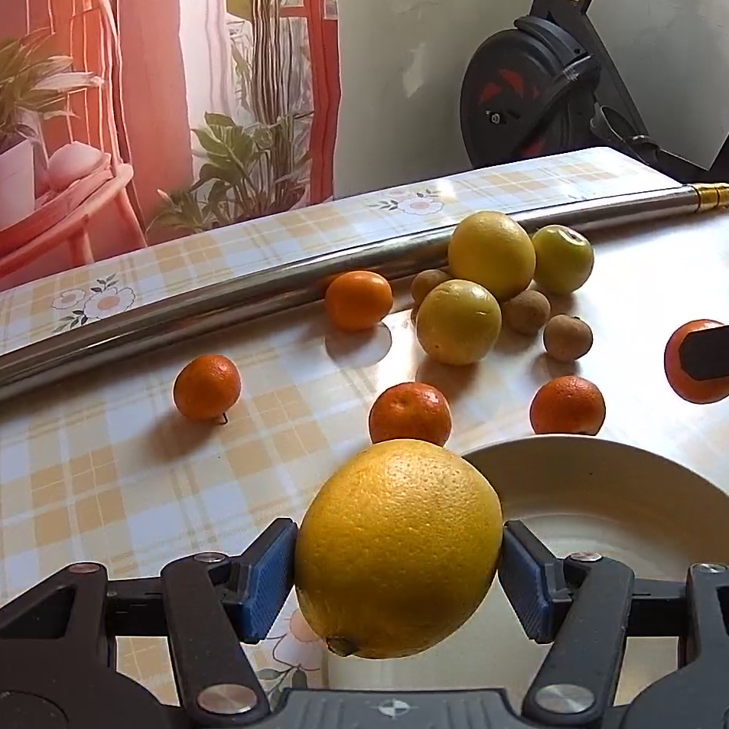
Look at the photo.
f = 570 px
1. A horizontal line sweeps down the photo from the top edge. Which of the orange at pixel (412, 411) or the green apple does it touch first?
the green apple
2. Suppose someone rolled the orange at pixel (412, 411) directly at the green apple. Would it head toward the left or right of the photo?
right
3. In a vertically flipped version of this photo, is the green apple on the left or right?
right
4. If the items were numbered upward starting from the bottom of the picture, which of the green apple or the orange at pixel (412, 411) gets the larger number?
the green apple
